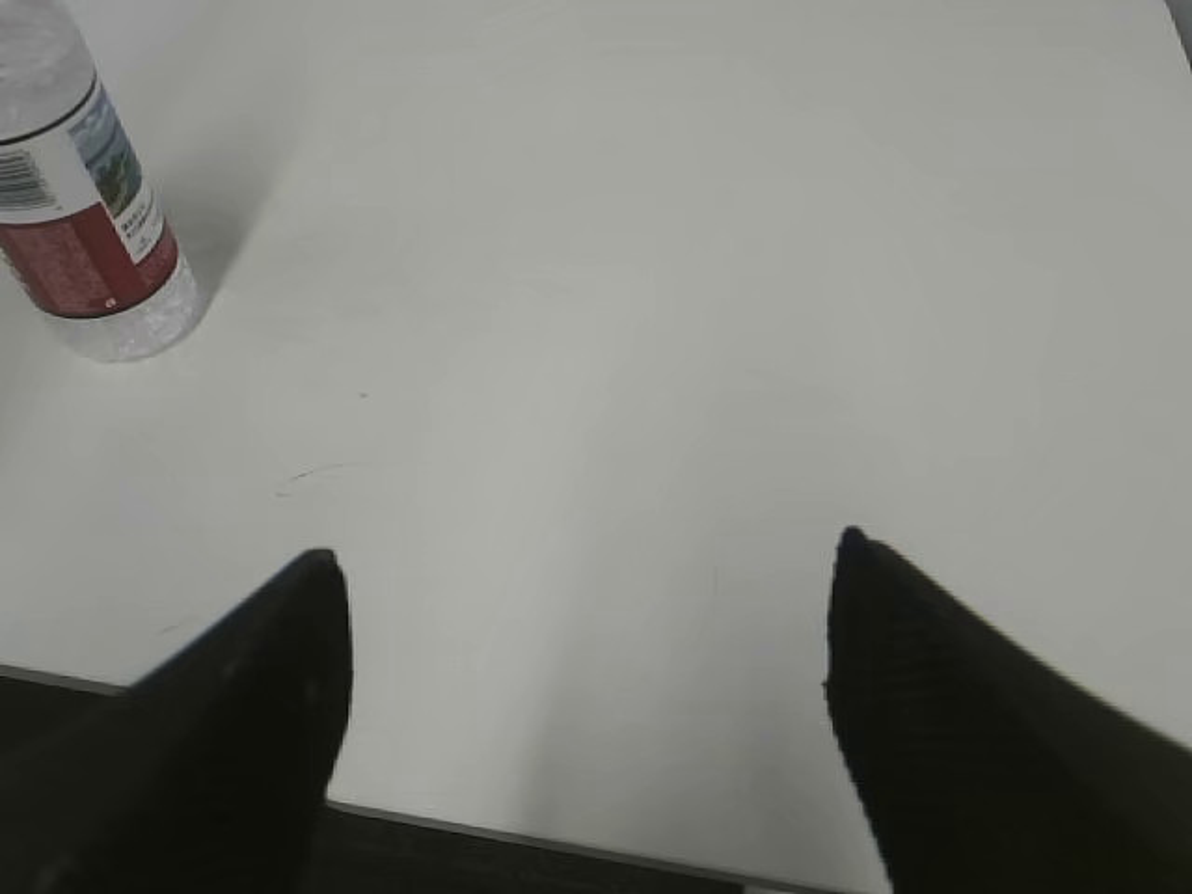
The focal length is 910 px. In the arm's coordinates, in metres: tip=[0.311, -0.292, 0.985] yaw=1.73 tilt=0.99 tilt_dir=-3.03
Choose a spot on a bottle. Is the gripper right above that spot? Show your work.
Bottle: at (84, 196)
Where the gripper would land: (543, 844)
Gap right in the image ≈ -0.175 m
Gap up in the image ≈ 0.214 m
Image right, in the arm's axes = (cos(yaw), sin(yaw)) = (cos(1.73), sin(1.73)) = (-0.159, 0.987)
Image up, in the arm's axes = (-sin(yaw), cos(yaw)) = (-0.987, -0.159)
Move = gap right × image right + gap up × image up = -0.175 × (-0.159, 0.987) + 0.214 × (-0.987, -0.159) = (-0.183, -0.207) m
Target = tip + move = (0.311, -0.292) + (-0.183, -0.207) = (0.128, -0.499) m
Distance to move = √((-0.183)² + (-0.207)²) = 0.276 m
Lined up (within 0.02 m)? 0.276 ≥ 0.02, so no
